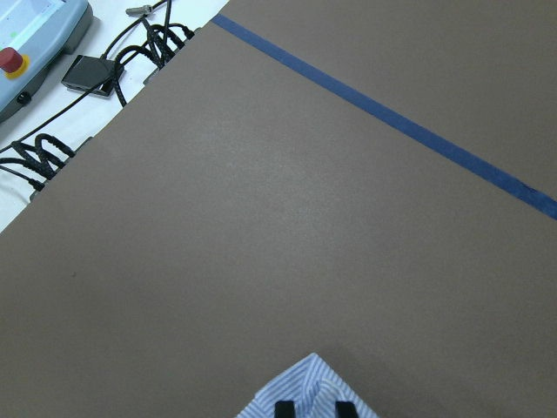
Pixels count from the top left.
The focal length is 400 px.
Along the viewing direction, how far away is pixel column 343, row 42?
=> 29.7 centimetres
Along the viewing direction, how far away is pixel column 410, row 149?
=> 25.1 centimetres
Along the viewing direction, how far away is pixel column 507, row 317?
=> 20.1 centimetres
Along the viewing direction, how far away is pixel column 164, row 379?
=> 23.1 centimetres
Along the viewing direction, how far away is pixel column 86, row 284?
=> 27.0 centimetres
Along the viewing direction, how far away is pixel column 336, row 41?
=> 29.9 centimetres
